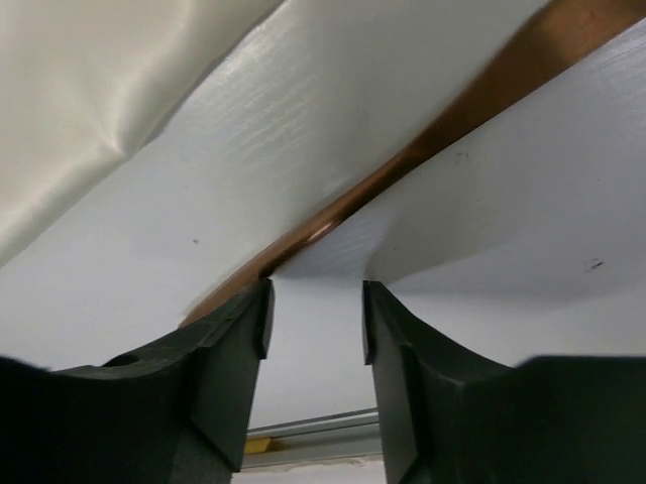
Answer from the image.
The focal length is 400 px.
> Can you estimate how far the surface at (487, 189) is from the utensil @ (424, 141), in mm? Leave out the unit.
24
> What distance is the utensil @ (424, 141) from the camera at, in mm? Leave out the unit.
110
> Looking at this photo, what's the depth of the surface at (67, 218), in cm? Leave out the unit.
15.6
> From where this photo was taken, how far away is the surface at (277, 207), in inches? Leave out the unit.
5.3
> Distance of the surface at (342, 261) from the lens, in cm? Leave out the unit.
14.6
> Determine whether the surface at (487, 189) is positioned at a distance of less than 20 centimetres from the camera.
Yes
